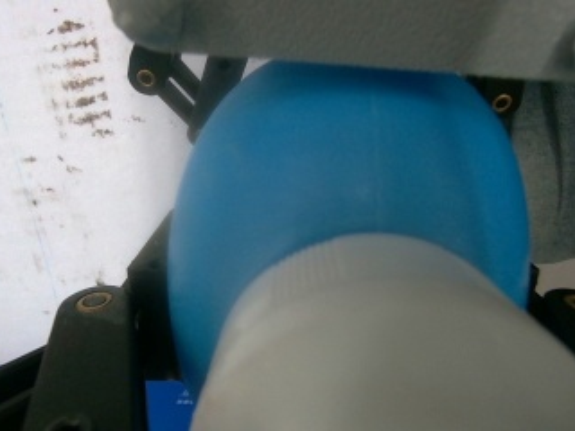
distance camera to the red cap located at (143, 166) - Not visible.
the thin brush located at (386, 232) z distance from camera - Not in this picture.
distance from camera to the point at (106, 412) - 0.060 m.
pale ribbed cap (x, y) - (396, 342)
